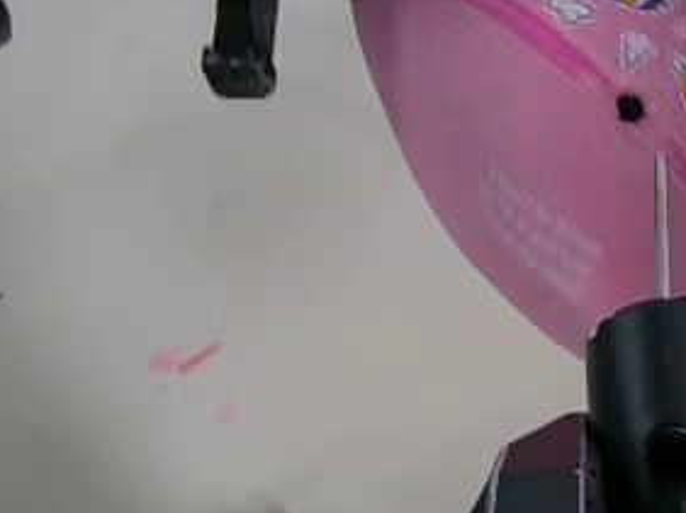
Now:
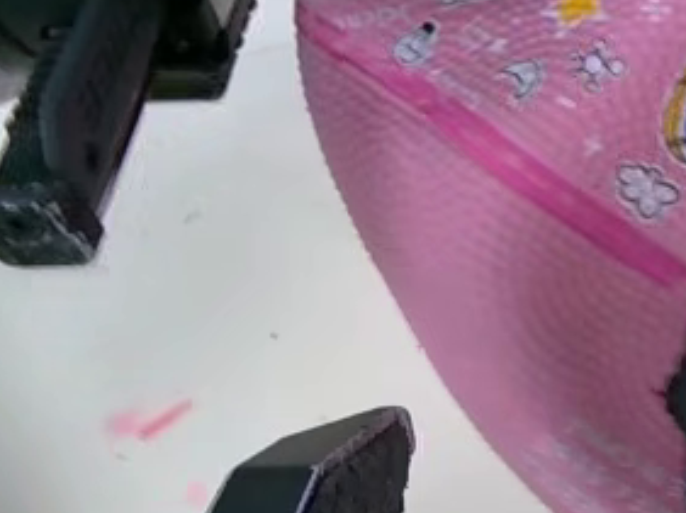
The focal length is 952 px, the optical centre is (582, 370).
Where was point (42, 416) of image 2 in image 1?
[97, 357]
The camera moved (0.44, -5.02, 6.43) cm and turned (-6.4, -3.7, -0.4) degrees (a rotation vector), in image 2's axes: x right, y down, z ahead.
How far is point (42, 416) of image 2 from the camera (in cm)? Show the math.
Match in image 1: (97, 357)
Lens distortion: too large to triangulate
Estimated depth ≈ 23.9 cm
